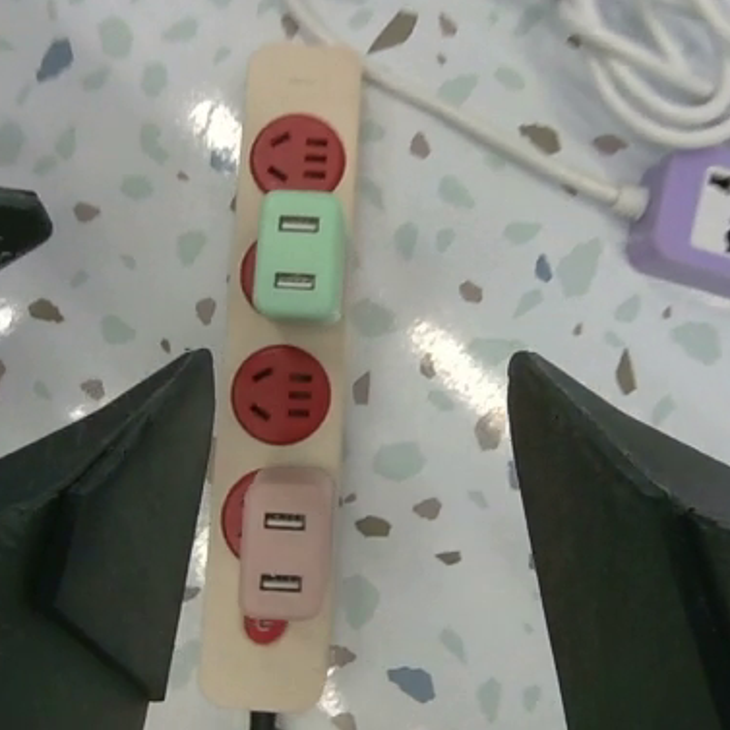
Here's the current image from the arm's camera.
Which side of the frame should the pink plug at (275, 547) be slid toward to align with the gripper? Return JSON.
=> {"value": "right"}
to line up with the green plug at (303, 254), should the gripper go left or right? Return JSON.
=> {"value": "left"}
Would going 0.1m forward take the gripper's fingertips beyond the green plug at (303, 254)? Return JSON.
=> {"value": true}
